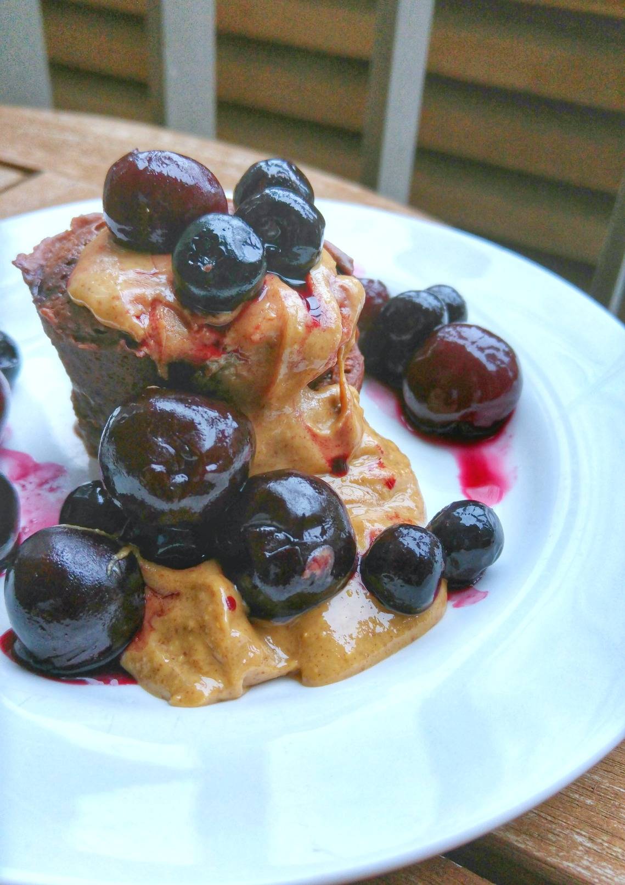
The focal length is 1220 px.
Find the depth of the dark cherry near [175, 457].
6.9 inches.
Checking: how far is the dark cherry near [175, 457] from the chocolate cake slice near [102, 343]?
1.2 inches.
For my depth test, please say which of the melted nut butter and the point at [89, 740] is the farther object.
The melted nut butter.
